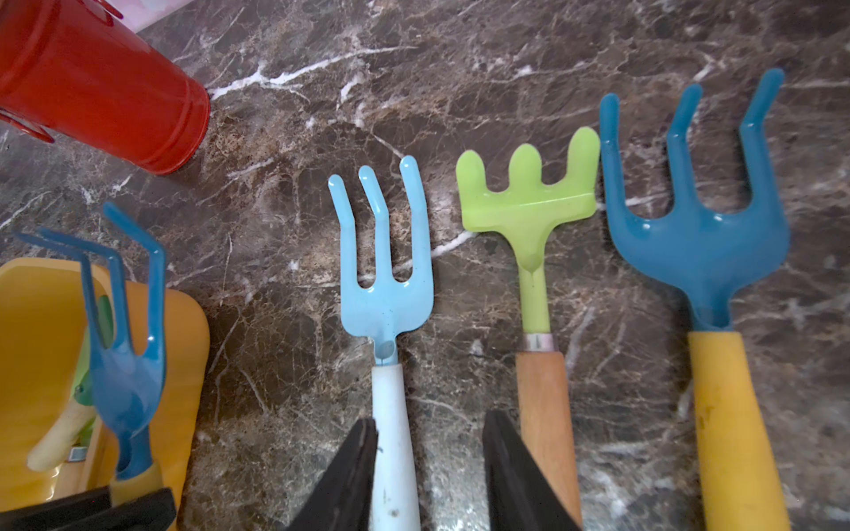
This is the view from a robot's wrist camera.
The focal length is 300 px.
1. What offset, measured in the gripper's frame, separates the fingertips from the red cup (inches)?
left 9.2; up 4.0; forward 6.6
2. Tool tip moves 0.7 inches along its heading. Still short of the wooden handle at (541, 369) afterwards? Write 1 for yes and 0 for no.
1
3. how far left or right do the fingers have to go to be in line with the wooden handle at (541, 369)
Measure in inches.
right 2.0
